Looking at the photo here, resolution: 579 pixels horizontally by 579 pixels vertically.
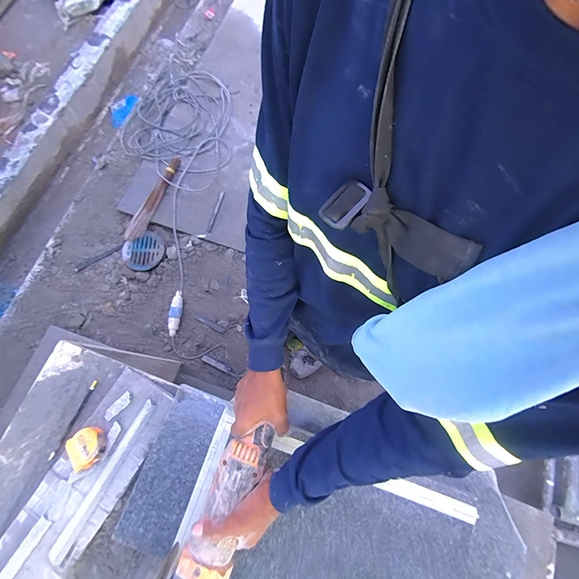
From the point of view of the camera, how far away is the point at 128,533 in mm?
491

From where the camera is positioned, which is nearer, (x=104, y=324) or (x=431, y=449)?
(x=431, y=449)

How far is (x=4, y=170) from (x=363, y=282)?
1.96 meters

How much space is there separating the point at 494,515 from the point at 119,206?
171.5 cm

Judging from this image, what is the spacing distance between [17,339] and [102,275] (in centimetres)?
41.1

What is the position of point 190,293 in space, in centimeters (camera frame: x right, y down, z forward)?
(-45.0, 1.7, 143.1)

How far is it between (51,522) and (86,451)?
123 mm

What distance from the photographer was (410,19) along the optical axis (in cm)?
16.3

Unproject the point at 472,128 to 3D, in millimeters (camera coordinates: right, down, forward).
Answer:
(93, -82, 160)

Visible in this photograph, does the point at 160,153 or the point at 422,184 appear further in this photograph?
the point at 160,153

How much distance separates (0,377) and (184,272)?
0.82 metres

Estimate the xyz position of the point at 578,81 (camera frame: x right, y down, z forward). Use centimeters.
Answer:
(11.9, -8.6, 12.9)

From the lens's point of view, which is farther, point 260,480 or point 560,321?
point 260,480

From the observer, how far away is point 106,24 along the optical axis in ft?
5.87

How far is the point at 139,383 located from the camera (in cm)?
59.4

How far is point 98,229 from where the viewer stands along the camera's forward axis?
1473mm

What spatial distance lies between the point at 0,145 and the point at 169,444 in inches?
90.54

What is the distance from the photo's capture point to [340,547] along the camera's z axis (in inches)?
19.52

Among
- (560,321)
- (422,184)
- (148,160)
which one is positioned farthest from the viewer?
(148,160)

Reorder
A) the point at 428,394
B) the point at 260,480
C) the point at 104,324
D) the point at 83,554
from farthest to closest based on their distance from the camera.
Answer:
the point at 104,324
the point at 83,554
the point at 260,480
the point at 428,394

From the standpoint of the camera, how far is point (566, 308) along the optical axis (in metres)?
0.15

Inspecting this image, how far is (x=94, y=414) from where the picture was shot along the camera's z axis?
57.4cm

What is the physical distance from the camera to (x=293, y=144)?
27.9 centimetres
